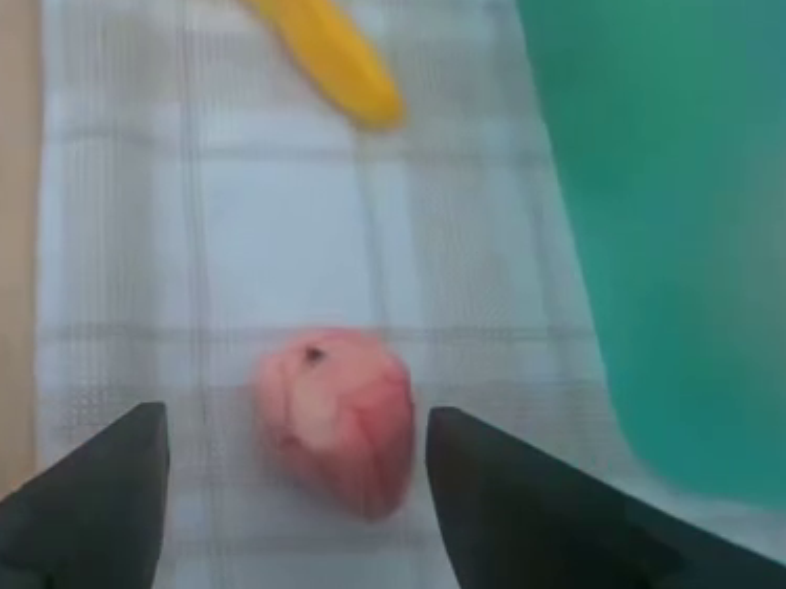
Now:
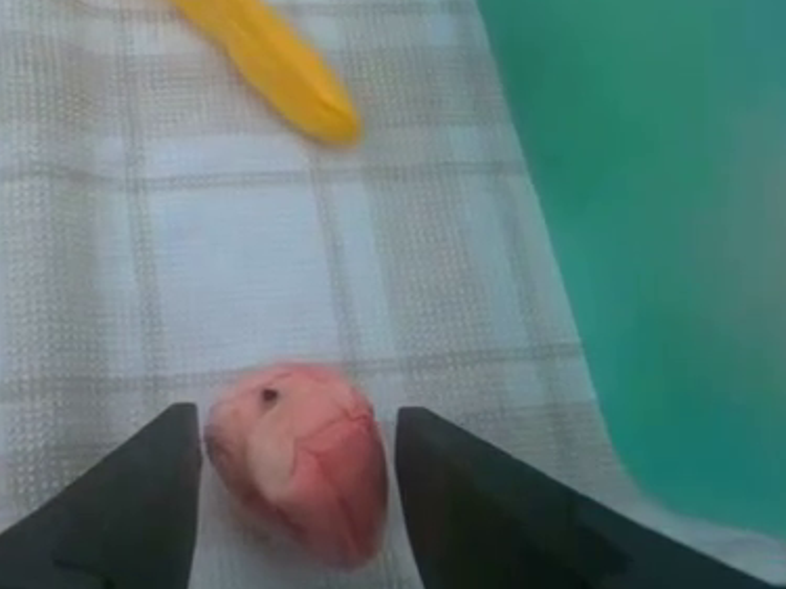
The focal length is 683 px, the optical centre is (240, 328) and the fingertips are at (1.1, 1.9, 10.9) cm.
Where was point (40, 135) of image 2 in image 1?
[102, 99]
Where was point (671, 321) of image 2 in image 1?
[683, 306]
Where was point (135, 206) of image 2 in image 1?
[188, 173]
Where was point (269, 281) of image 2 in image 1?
[311, 251]
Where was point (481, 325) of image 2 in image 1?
[503, 305]
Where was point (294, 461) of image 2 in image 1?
[335, 415]
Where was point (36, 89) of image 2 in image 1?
[101, 55]
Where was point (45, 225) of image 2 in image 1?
[103, 184]
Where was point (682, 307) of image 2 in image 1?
[694, 292]
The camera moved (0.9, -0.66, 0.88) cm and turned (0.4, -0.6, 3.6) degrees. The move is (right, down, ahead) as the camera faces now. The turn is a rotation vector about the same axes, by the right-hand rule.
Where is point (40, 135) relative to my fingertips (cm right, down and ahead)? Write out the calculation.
Match in image 1: (102, 99)
Lens distortion: small
Corrected for the turn = (102, 99) rotated by (-0.4, 0.6, -3.6) degrees = (96, 114)
Parallax in x = 96 − 40 = 56 px
Pixels from centre = 96 − 240 = -144 px
Depth = (focal length × move right − pixels from centre × move ahead) ÷ parallax = (683 × 0.9 − (-144) × 0.88) ÷ 56 = (614.7 − (-126.72)) ÷ 56 = 741.42 ÷ 56 = 13.2 cm
Right of the camera = (x − centre x) × depth ÷ focal length = (40 − 240) × 13.2 ÷ 683 = -3.9 cm
Down from the camera = (y − centre y) × depth ÷ focal length = (135 − 328) × 13.2 ÷ 683 = -3.7 cm
From the fingertips = (right, down, depth) − fingertips = (-3.9, -3.7, 13.2) − (1.1, 1.9, 10.9) = (-5.0, -5.6, 2.3) cm
If I closed now, would that point be between the fingertips? no
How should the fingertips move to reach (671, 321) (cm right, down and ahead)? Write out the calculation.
Match in image 1: (683, 306)
Lens distortion: small
Corrected for the turn = (683, 306) rotated by (-0.4, 0.6, -3.6) degrees = (691, 282)
Parallax in y = 282 − 321 = -39 px
Pixels from centre = 282 − 328 = -46 px
Depth = (focal length × move down − pixels from centre × move ahead) ÷ parallax = (683 × (-0.66) − (-46) × 0.88) ÷ (-39) = (-450.78 − (-40.48)) ÷ (-39) = -410.3 ÷ (-39) = 10.5 cm
Right of the camera = (x − centre x) × depth ÷ focal length = (671 − 240) × 10.5 ÷ 683 = 6.6 cm
Down from the camera = (y − centre y) × depth ÷ focal length = (321 − 328) × 10.5 ÷ 683 = -0.1 cm
From the fingertips = (right, down, depth) − fingertips = (6.6, -0.1, 10.5) − (1.1, 1.9, 10.9) = (5.5, -2.0, -0.4) cm
If I closed now, would that point be between the fingertips? no
